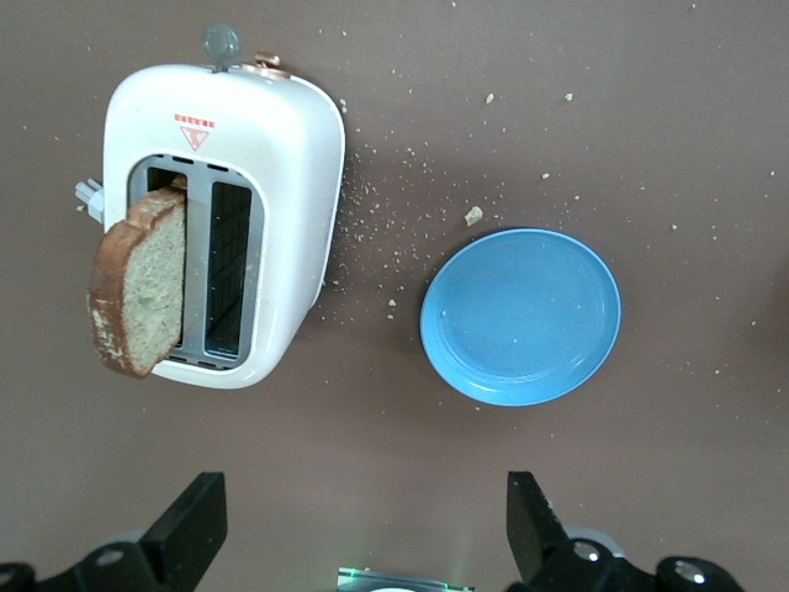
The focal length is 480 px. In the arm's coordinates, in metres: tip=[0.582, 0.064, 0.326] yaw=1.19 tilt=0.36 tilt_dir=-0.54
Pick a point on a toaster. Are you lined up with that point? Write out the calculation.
Toaster: pixel (253, 135)
Where the gripper would land: (406, 218)
Gap right in the image ≈ -0.084 m
Gap up in the image ≈ 0.096 m
Image right, in the arm's axes = (cos(yaw), sin(yaw)) = (cos(1.19), sin(1.19)) = (0.372, 0.928)
Image up, in the arm's axes = (-sin(yaw), cos(yaw)) = (-0.928, 0.372)
Move = gap right * image right + gap up * image up = -0.084 * (0.372, 0.928) + 0.096 * (-0.928, 0.372) = (-0.120, -0.042) m
New position = tip + move = (0.582, 0.064) + (-0.120, -0.042) = (0.462, 0.022) m
Distance to move = sqrt((-0.120)^2 + (-0.042)^2) = 0.127 m
Lined up (within 0.02 m)? 0.127 >= 0.02, so no
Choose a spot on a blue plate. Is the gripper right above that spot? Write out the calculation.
Blue plate: pixel (522, 311)
Where the gripper would land: (406, 218)
Gap right in the image ≈ 0.119 m
Gap up in the image ≈ -0.097 m
Image right, in the arm's axes = (cos(yaw), sin(yaw)) = (cos(1.19), sin(1.19)) = (0.372, 0.928)
Image up, in the arm's axes = (-sin(yaw), cos(yaw)) = (-0.928, 0.372)
Move = gap right * image right + gap up * image up = 0.119 * (0.372, 0.928) + (-0.097) * (-0.928, 0.372) = (0.134, 0.074) m
New position = tip + move = (0.582, 0.064) + (0.134, 0.074) = (0.716, 0.138) m
Distance to move = sqrt(0.134^2 + 0.074^2) = 0.153 m
Lined up (within 0.02 m)? 0.153 >= 0.02, so no
